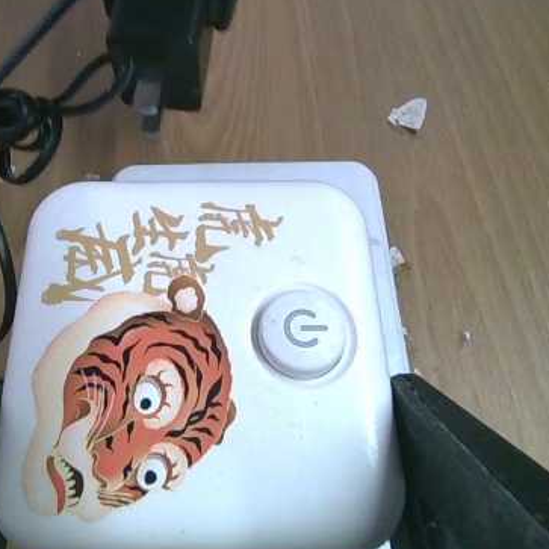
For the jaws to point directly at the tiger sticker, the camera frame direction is up.
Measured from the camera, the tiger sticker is 8.2 cm away.
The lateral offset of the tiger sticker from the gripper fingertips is 1.0 cm to the left.
